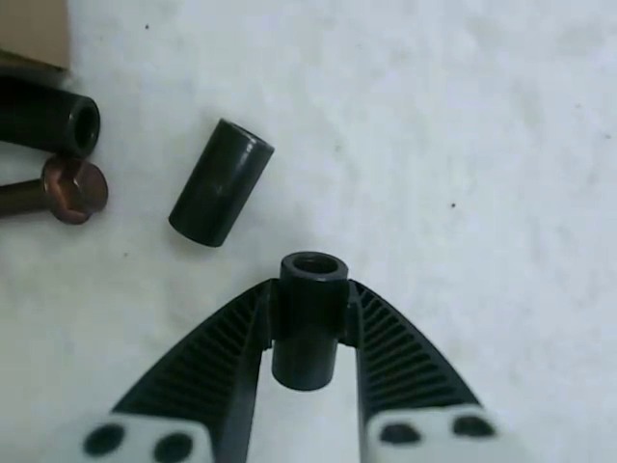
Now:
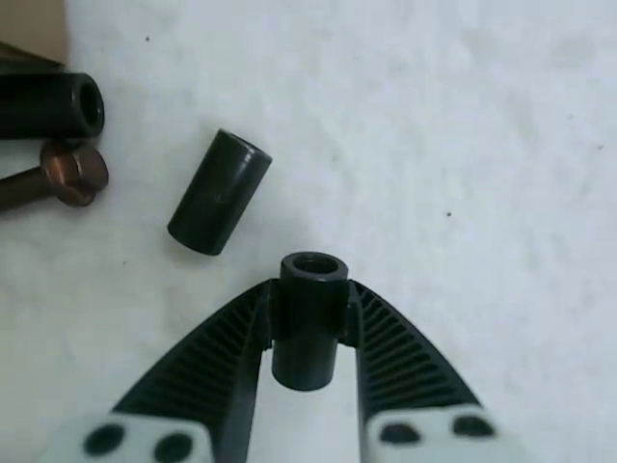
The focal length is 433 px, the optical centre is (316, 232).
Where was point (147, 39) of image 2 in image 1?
[147, 27]
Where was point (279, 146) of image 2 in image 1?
[281, 136]
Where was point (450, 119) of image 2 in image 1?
[455, 108]
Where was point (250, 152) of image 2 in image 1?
[251, 142]
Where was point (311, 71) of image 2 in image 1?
[313, 60]
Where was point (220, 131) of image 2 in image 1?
[221, 121]
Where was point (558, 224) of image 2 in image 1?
[564, 215]
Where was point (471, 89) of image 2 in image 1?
[477, 77]
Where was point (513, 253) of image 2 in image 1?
[518, 244]
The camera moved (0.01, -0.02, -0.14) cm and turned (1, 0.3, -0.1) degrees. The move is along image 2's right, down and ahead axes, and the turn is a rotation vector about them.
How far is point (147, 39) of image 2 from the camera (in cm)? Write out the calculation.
In image 1: (147, 27)
Lens distortion: small
Without the rotation = (147, 27) rotated by (-1, -0.3, 0.1) degrees = (146, 35)
Shift in y = 35 - 39 = -4 px, too small to triangulate
Depth by eye ≈ 13.1 cm
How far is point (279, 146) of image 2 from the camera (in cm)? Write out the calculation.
In image 1: (281, 136)
Lens distortion: small
Without the rotation = (281, 136) rotated by (-1, -0.3, 0.1) degrees = (279, 144)
Shift in y = 144 - 146 = -2 px, too small to triangulate
Depth by eye ≈ 13.7 cm
